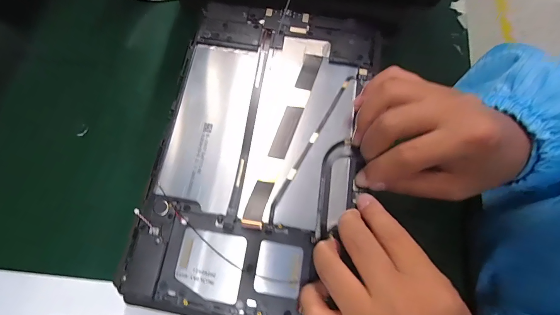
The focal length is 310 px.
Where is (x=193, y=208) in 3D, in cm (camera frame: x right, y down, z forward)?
(-5.9, 3.5, 20.7)

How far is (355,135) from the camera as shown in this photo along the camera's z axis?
0.222 metres

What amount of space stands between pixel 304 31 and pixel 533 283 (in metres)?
0.237

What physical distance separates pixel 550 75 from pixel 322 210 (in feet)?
0.540

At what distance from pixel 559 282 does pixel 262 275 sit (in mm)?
171

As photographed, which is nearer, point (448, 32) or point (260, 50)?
point (260, 50)

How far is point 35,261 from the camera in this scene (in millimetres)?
261

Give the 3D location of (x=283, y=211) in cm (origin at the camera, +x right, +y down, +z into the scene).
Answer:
(0.2, 3.8, 21.1)

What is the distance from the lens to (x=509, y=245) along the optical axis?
22.3 cm

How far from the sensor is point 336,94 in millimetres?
249

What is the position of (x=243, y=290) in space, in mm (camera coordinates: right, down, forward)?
(-23, 84, 190)

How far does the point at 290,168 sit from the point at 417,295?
0.358 ft

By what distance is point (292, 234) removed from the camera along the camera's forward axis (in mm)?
206

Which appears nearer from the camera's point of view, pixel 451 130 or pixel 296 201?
pixel 451 130

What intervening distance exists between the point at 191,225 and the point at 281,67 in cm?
14.1

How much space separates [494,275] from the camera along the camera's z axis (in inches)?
9.13

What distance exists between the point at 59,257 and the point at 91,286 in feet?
0.145

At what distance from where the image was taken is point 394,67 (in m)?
0.217

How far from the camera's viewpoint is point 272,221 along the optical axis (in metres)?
0.208

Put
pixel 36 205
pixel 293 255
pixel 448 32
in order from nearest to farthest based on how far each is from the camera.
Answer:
1. pixel 293 255
2. pixel 36 205
3. pixel 448 32

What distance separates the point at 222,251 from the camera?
0.199 metres

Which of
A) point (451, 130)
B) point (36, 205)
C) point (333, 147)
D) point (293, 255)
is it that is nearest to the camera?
point (451, 130)

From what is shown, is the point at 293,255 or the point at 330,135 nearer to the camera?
the point at 293,255
